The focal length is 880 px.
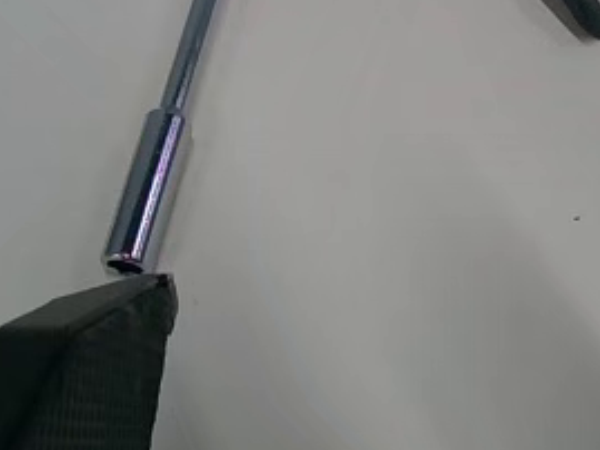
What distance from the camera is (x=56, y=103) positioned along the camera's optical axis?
17.1cm

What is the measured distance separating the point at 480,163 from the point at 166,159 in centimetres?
5.7

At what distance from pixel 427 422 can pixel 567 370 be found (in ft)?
0.078

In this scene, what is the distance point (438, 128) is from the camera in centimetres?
16.1

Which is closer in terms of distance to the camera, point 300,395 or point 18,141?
point 300,395

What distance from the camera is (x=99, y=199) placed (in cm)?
15.9

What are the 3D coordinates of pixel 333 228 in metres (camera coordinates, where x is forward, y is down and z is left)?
(0.153, 0.001, -0.006)

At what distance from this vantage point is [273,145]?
16.3 cm

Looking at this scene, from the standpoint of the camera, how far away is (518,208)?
150 millimetres

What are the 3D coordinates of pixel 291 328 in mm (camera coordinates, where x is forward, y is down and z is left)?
(145, 17, 1)

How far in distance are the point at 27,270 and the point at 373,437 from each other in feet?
0.215

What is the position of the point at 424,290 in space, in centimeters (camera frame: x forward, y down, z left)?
(14.5, 1.1, -2.1)

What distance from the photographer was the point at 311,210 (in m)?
0.155

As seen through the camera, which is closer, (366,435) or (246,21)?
(366,435)

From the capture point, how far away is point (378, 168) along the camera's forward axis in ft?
0.519

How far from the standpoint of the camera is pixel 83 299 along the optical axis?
3.56 inches

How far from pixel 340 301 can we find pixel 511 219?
0.108 ft

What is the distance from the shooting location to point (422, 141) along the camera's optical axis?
0.160 m

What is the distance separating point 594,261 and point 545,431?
0.100 feet

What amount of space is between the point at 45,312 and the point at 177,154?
8.1 cm
